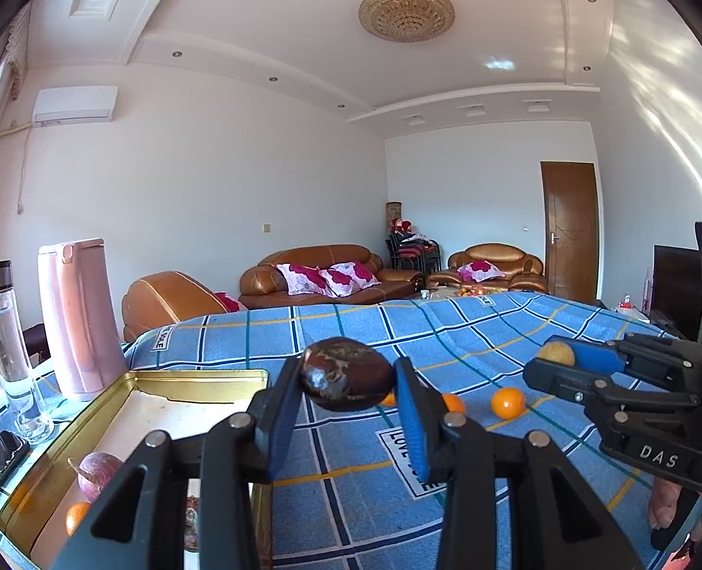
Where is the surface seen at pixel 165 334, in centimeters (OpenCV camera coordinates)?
(-31.6, 8.3, 41.1)

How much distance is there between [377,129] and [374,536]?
16.120 feet

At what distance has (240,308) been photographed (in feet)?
6.528

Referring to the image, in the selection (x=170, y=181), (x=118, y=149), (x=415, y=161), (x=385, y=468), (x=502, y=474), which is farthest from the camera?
(x=415, y=161)

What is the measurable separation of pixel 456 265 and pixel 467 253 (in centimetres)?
25.0

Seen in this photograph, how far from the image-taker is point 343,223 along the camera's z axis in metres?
3.911

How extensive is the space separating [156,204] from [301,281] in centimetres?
149.3

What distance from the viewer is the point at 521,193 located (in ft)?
11.630

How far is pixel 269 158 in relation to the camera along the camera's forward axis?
287.3 cm

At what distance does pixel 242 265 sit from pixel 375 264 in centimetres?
179.6

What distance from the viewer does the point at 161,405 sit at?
0.883ft

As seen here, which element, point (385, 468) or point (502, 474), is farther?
point (385, 468)

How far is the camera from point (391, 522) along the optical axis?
0.148 m

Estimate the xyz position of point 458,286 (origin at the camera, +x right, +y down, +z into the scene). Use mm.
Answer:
(1264, 10, 3237)

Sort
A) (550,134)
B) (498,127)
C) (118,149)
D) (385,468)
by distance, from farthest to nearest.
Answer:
1. (498,127)
2. (550,134)
3. (118,149)
4. (385,468)

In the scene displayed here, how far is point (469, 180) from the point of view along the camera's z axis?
396.0 centimetres

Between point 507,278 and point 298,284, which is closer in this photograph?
point 298,284

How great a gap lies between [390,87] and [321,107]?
996mm

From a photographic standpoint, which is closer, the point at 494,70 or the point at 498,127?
the point at 494,70

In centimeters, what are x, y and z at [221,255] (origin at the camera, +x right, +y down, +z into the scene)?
(-123.9, -28.7, 255.0)

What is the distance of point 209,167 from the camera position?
2345 mm

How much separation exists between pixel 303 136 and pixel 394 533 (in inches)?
147.24

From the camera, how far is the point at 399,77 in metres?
2.743
